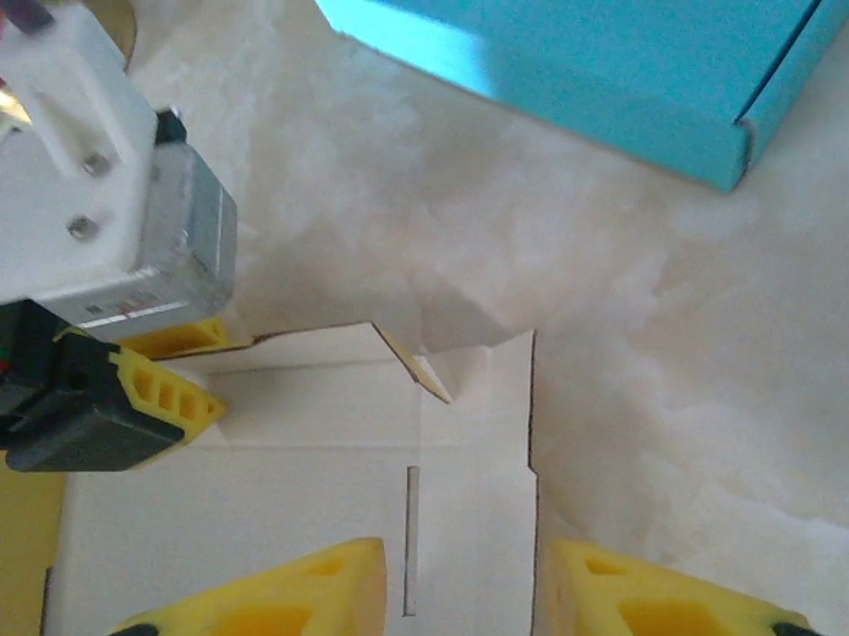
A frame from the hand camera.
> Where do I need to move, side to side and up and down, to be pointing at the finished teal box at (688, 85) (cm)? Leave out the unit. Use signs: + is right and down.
6, -7
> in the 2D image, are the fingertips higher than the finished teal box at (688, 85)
no
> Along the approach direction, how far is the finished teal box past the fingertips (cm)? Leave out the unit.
11
